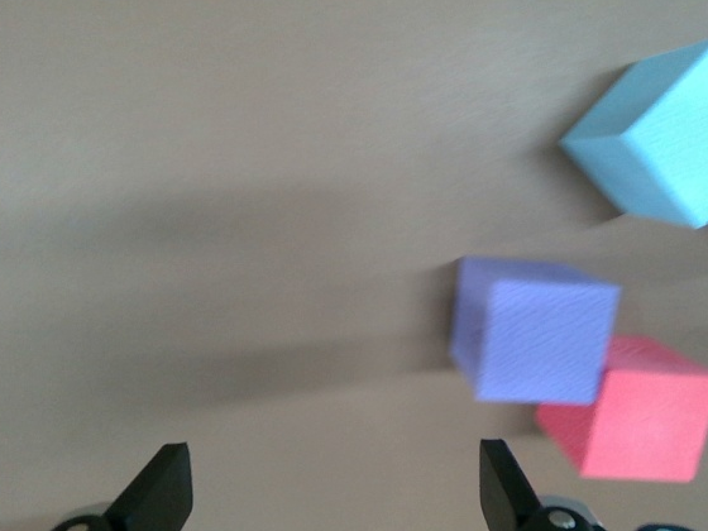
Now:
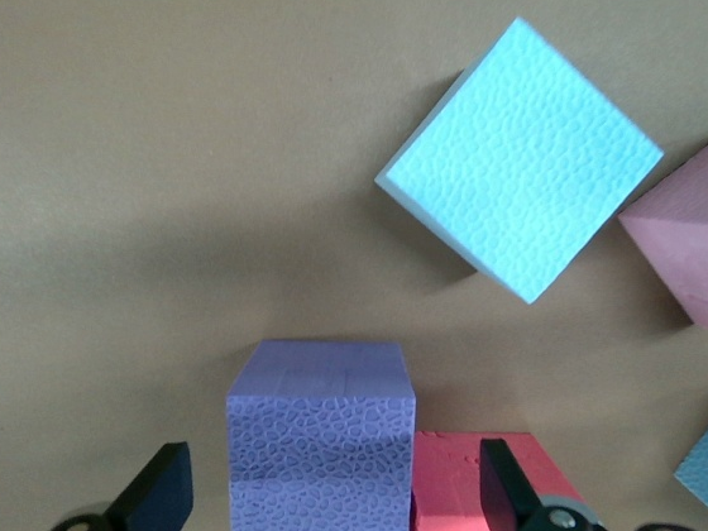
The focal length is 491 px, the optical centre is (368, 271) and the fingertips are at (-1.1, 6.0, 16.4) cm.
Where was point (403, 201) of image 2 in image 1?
[603, 156]
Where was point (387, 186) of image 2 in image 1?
[597, 143]
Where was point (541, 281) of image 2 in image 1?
out of view
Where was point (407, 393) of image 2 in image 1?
[610, 286]
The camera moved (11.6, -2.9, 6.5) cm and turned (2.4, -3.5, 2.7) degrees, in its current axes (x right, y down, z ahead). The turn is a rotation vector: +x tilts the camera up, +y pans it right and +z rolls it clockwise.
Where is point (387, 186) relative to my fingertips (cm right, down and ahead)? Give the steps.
In image 1: (597, 143)
Lens distortion: small
Without the rotation = (597, 143) rotated by (-2.4, 3.5, -2.7) degrees = (626, 150)
Parallax in x = 626 - 387 = 239 px
Pixels from centre = 626 - 368 = 258 px
Depth = (focal length · move right - pixels from centre · move ahead) / parallax = (491 · 11.6 - 258 · 6.5) / 239 = (5695.6 - 1677) / 239 = 4018.6 / 239 = 16.8 cm
Right of the camera = (x - centre x) · depth / focal length = (387 - 368) · 16.8 / 491 = 0.7 cm
Down from the camera = (y - centre y) · depth / focal length = (186 - 271) · 16.8 / 491 = -2.9 cm
From the fingertips = (right, down, depth) - fingertips = (0.7, -2.9, 16.8) - (-1.1, 6.0, 16.4) = (1.8, -8.9, 0.4) cm
Between the fingers? no
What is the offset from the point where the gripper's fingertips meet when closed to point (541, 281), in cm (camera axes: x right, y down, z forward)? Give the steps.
In image 1: out of view, so can't triangulate
Estimated depth ≈ 14.7 cm
Right of the camera = (x - centre x) · depth / focal length = (541 - 368) · 14.7 / 491 = 5.2 cm
Down from the camera = (y - centre y) · depth / focal length = (281 - 271) · 14.7 / 491 = 0.3 cm
From the fingertips = (right, down, depth) - fingertips = (5.2, 0.3, 14.7) - (-1.1, 6.0, 16.4) = (6.3, -5.7, -1.7) cm
Between the fingers? no
